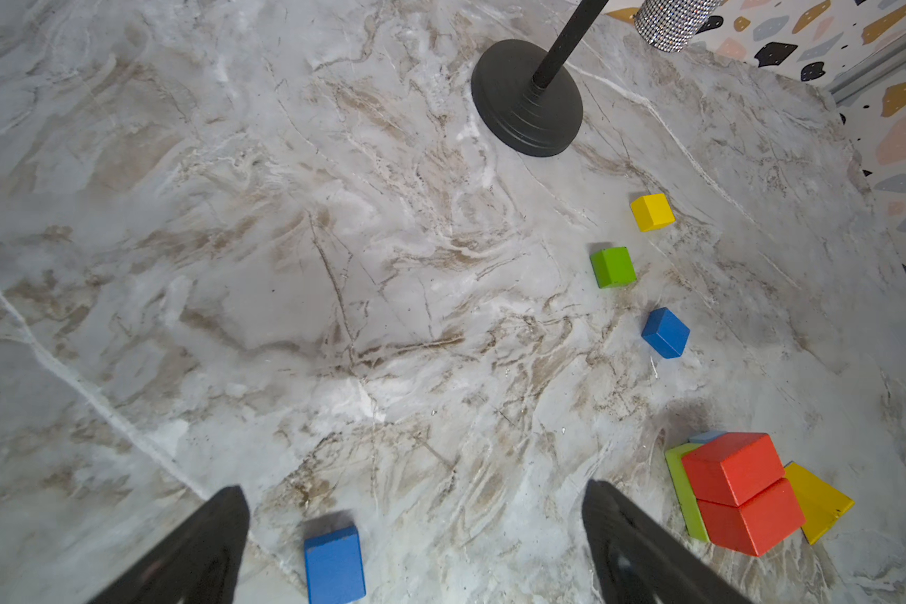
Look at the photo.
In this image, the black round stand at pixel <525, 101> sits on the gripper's right.
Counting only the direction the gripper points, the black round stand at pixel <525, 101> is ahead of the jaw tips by 301 mm.
